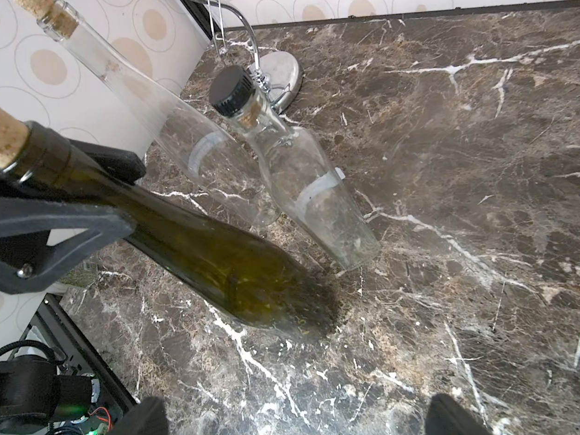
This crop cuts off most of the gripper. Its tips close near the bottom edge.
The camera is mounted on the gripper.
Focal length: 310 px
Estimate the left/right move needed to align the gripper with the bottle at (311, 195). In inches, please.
Should be 0.4 in to the right.
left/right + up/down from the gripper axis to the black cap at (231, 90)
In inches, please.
Move the gripper 1.6 in to the left and 3.0 in up.
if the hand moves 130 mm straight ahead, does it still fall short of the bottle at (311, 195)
Yes.
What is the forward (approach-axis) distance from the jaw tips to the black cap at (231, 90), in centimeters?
Close to 13.4 cm.
